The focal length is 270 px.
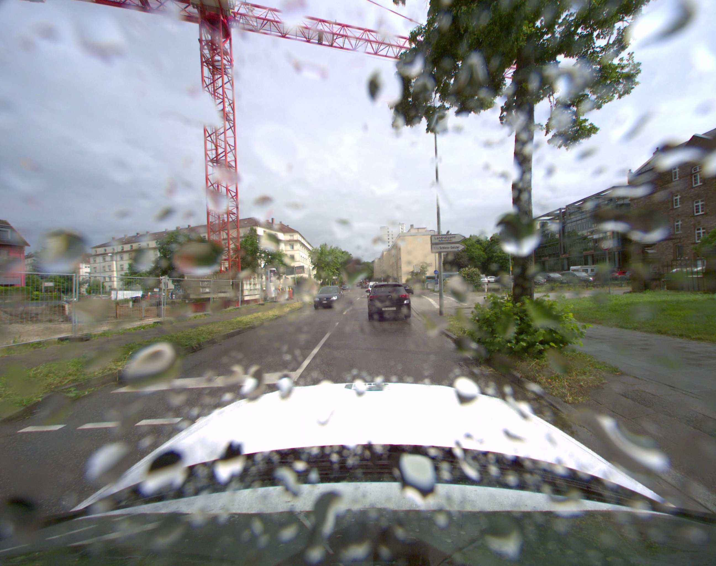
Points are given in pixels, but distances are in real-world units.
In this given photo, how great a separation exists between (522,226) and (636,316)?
218 inches

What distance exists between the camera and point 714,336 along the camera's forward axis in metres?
5.02

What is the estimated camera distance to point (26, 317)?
112 feet

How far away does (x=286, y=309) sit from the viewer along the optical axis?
54.3 feet

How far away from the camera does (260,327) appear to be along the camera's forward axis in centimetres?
1059

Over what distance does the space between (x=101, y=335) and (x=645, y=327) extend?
1555 centimetres

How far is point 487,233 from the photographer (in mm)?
10589

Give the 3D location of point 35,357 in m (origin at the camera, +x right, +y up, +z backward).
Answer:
(-7.32, -1.67, -5.98)

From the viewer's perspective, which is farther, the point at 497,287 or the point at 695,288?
the point at 497,287

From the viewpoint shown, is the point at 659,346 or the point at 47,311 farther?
the point at 47,311

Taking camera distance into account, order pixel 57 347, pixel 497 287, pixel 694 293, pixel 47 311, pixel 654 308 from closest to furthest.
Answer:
1. pixel 57 347
2. pixel 654 308
3. pixel 694 293
4. pixel 497 287
5. pixel 47 311

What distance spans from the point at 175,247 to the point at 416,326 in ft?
131

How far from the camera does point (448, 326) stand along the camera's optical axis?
8.24 meters

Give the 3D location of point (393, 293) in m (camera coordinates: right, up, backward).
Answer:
(1.19, -0.47, -10.56)

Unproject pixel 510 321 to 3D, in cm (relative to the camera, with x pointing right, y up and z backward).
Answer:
(275, -74, -498)

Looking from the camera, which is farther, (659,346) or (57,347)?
(57,347)

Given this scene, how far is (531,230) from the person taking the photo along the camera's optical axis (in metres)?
5.08

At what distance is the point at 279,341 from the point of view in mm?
7528

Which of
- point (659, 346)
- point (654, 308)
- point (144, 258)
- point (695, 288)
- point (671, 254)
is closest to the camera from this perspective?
point (659, 346)

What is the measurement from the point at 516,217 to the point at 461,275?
28227 millimetres

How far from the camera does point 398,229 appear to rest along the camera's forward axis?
11309 millimetres

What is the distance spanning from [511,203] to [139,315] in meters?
48.0

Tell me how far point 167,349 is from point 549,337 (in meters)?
8.28
